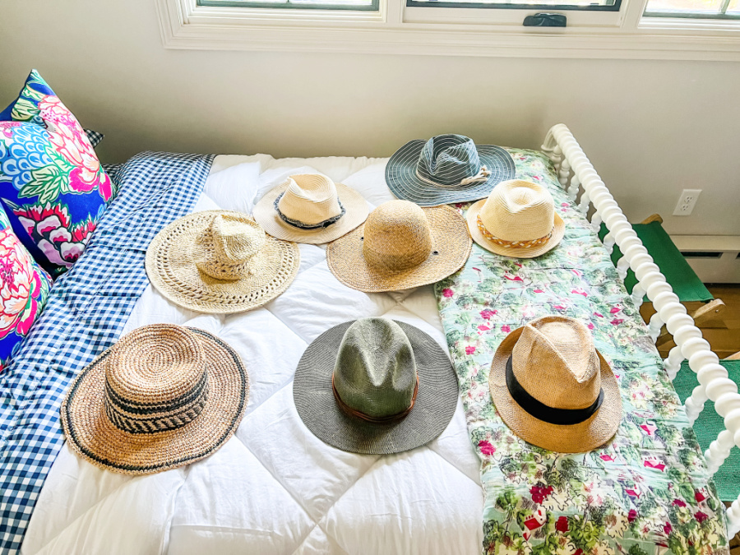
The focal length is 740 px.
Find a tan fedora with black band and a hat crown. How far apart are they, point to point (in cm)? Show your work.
Tan fedora with black band: at (556, 386), depth ≈ 138.3 cm
Hat crown: at (155, 380), depth ≈ 139.1 cm
Difference in the image plane ≈ 74.7 cm
Depth difference = 139.1 − 138.3 = 0.8 cm
Total distance = √(difference in the image plane² + depth difference²) = √(74.7² + 0.8²) = 74.7 cm
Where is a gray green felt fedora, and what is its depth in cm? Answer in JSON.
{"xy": [375, 386], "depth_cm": 139.4}
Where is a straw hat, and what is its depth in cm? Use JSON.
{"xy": [156, 400], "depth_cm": 136.5}
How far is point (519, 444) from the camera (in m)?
1.373
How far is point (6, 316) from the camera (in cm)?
148.9
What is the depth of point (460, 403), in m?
1.472
